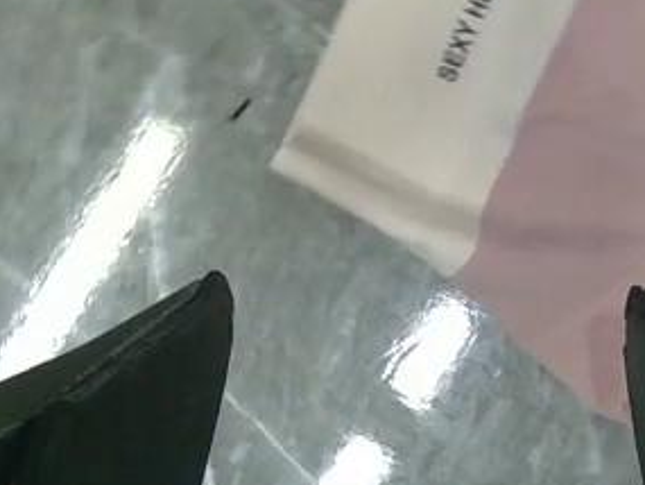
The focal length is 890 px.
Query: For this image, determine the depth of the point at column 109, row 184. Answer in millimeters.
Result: 321 mm
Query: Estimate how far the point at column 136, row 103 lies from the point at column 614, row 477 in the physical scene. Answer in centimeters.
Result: 23.0 cm
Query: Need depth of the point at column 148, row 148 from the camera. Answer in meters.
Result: 0.320 m
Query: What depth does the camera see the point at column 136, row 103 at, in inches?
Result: 12.5 in
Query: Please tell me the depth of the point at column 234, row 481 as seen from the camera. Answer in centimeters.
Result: 33.6 cm
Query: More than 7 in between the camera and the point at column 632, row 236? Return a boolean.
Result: true
